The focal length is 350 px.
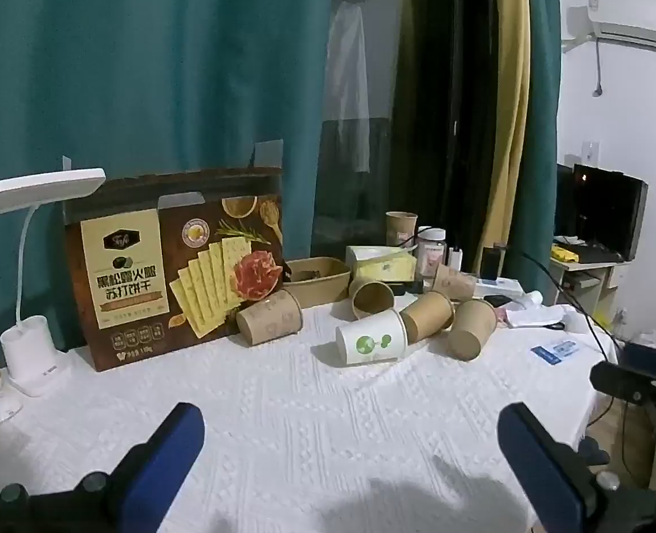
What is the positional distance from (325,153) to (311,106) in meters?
0.98

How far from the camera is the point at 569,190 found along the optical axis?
1.47m

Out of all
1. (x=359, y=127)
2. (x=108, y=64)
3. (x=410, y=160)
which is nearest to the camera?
(x=108, y=64)

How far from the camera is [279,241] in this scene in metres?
0.56

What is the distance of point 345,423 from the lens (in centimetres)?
35.7

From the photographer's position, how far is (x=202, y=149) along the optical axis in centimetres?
57.7

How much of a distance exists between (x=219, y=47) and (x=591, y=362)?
2.728ft

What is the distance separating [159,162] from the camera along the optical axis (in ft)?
1.68

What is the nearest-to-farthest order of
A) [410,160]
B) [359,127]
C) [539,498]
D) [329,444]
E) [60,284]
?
[539,498] → [329,444] → [60,284] → [410,160] → [359,127]

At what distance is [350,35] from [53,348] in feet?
5.41

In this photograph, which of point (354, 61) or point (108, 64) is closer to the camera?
point (108, 64)

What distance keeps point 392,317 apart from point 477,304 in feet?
0.49

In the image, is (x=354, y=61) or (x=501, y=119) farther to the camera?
(x=354, y=61)

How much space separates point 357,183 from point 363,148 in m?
0.16

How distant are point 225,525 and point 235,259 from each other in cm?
36.9

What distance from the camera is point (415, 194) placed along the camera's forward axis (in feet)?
4.42

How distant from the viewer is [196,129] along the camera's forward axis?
554mm

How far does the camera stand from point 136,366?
0.43 metres

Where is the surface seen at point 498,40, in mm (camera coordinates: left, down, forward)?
(-574, -818, 935)

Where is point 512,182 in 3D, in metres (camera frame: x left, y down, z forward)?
(-0.626, -0.305, 1.064)

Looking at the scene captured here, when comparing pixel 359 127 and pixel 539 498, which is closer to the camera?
pixel 539 498

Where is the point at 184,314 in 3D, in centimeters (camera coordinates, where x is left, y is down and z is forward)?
(21.1, 6.7, 48.3)

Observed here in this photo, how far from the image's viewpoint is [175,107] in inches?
19.81
